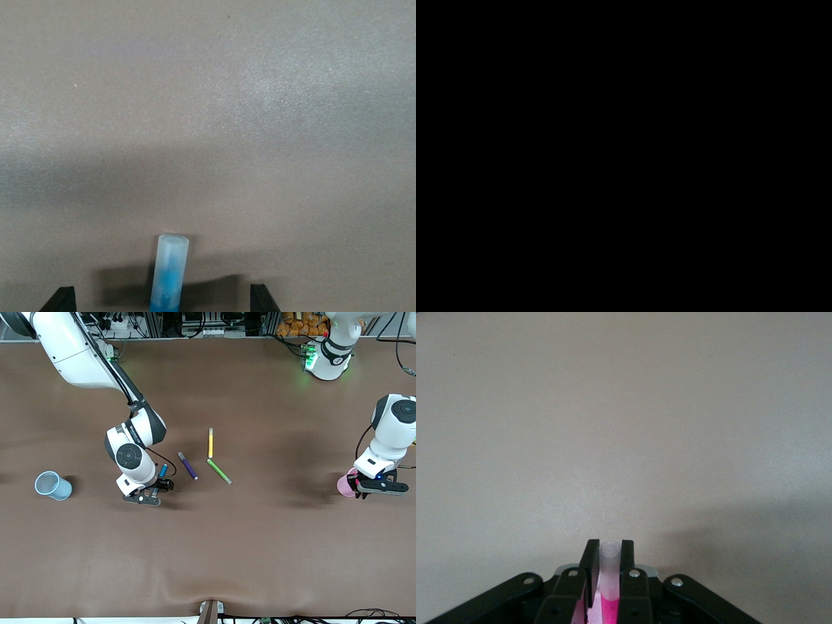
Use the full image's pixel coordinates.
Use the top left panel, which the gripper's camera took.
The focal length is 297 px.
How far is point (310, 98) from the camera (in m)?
0.14
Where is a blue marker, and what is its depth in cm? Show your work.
Pixel: (167, 303)
Opposite edges: (150, 298), (179, 302)
Span in the image = sqrt((179 - 150)^2 + (302 - 298)^2) = 29 px
Real span ≈ 1.5 cm
Distance = focal length * real span / span in the image = 297 * 1.5 / 29 = 15.4 cm
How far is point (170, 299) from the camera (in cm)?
15.0
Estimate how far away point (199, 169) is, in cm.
14.9
